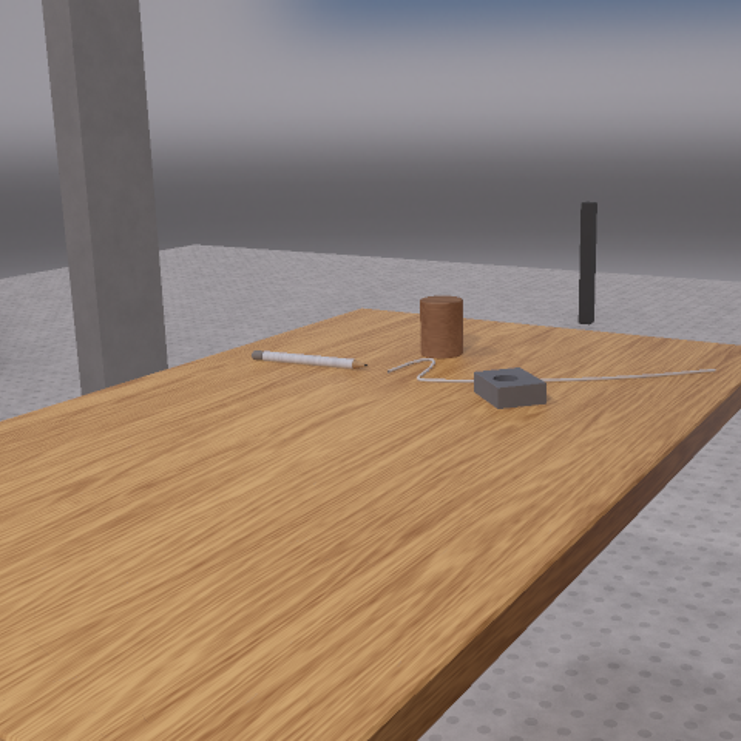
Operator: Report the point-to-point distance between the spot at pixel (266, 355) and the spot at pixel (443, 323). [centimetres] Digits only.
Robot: 19.8
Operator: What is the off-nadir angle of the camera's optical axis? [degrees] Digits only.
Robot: 76
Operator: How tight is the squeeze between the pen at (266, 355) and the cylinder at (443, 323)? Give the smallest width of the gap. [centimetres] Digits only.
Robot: 8.2
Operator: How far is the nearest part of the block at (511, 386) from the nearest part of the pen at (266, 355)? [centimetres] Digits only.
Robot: 14.1
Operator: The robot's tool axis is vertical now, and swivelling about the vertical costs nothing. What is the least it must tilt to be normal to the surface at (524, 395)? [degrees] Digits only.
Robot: 90
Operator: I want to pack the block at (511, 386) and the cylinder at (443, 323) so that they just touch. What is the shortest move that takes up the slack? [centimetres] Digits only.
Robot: 14.0
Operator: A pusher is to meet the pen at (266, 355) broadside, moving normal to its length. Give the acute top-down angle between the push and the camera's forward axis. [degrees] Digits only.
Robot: 26
